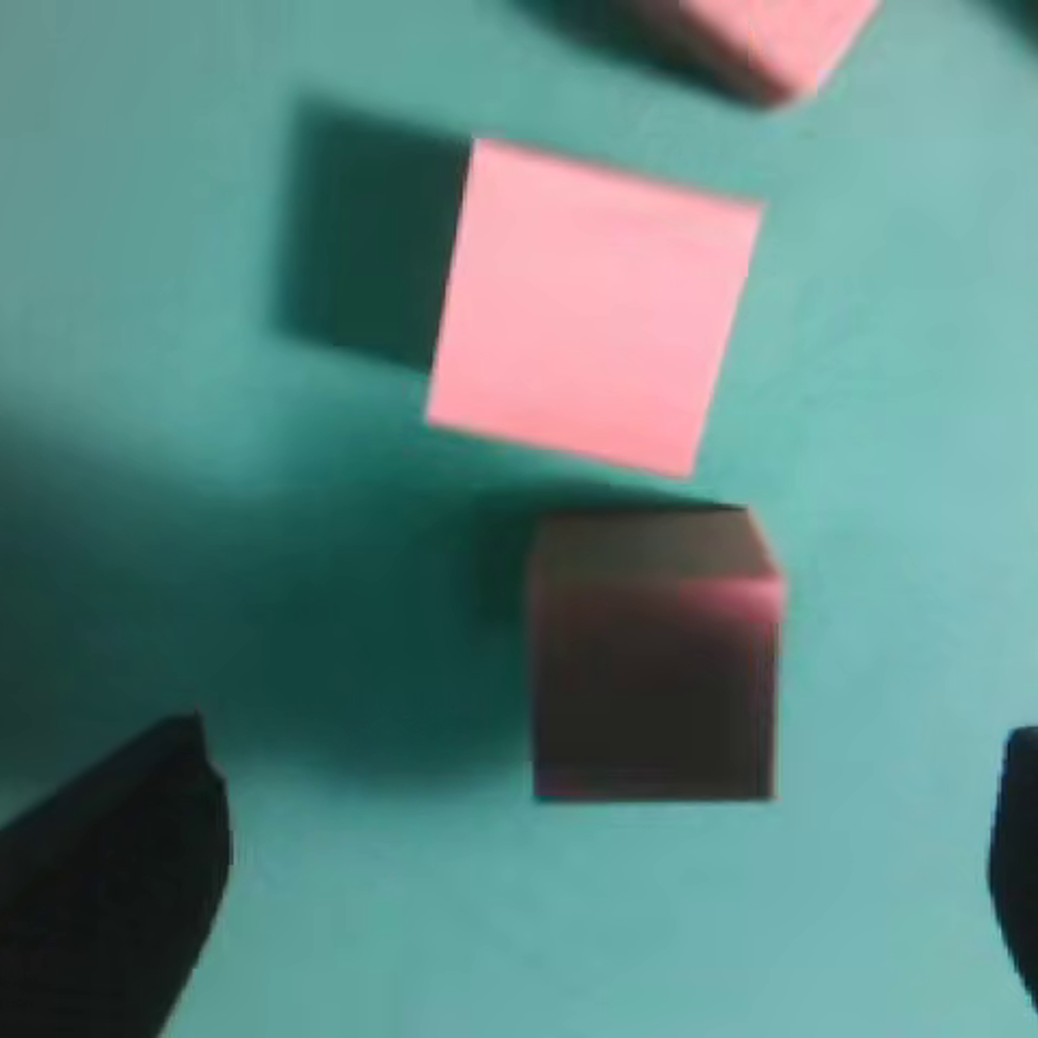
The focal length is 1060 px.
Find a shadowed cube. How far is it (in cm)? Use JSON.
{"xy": [654, 660], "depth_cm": 12.3}
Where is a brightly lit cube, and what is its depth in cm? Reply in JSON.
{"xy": [591, 305], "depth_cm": 11.0}
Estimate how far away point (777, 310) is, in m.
0.139
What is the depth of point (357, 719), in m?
0.157
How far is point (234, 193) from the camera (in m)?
0.135
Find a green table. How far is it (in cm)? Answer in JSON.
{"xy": [245, 433], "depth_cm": 14.4}
